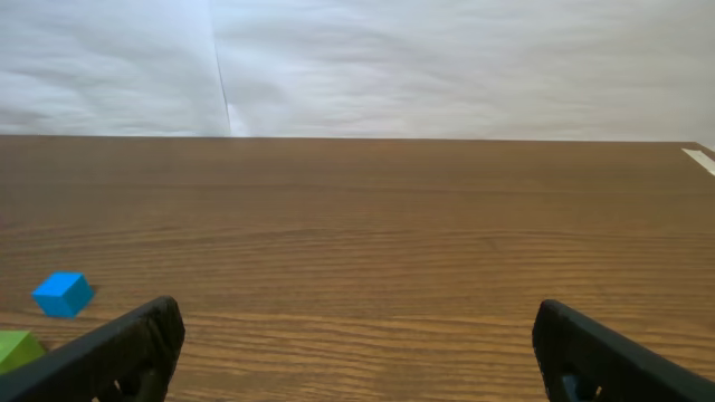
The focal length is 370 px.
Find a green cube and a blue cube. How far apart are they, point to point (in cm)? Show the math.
Green cube: at (20, 347), depth ≈ 25.9 cm
Blue cube: at (63, 295), depth ≈ 29.9 cm
Difference in the image plane ≈ 2.7 cm
Depth difference = 29.9 - 25.9 = 4.0 cm
Distance = sqrt(difference in the image plane^2 + depth difference^2) = sqrt(2.7^2 + 4.0^2) = 4.8 cm
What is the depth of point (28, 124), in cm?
64.2
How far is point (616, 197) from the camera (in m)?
0.482
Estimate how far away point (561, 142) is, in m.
0.631
